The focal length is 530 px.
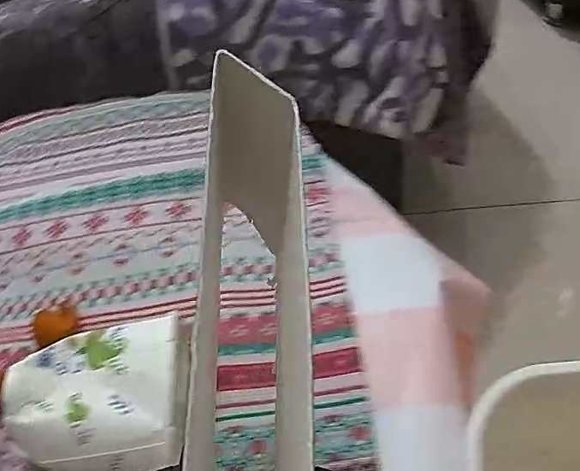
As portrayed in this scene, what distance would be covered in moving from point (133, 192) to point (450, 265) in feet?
0.69

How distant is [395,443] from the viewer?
21.3cm

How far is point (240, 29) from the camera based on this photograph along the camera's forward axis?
0.47 meters

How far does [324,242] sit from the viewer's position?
303 millimetres

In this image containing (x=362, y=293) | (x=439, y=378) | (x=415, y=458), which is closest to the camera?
(x=415, y=458)

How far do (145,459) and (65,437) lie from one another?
0.119 feet

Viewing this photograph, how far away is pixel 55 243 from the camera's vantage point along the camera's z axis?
1.069ft

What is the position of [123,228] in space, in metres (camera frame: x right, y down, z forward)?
(-0.106, -0.006, 0.328)

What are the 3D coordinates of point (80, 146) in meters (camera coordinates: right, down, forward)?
(-0.173, -0.078, 0.414)

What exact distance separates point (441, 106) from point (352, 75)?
0.10 m

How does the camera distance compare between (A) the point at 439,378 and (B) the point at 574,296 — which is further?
(B) the point at 574,296

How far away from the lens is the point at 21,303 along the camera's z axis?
30.3cm

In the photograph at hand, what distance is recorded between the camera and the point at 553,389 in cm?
22.6

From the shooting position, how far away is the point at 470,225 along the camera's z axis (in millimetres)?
662

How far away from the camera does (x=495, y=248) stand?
0.63 meters

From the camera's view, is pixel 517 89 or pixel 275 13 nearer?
pixel 275 13

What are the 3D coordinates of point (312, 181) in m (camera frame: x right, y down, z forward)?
(0.015, -0.035, 0.344)

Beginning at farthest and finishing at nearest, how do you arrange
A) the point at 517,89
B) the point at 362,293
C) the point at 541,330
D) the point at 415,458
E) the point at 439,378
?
the point at 517,89
the point at 541,330
the point at 362,293
the point at 439,378
the point at 415,458

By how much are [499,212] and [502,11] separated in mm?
736

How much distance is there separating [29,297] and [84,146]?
0.16 metres

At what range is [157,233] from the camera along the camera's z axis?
321 millimetres

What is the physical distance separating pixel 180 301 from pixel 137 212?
8.4cm
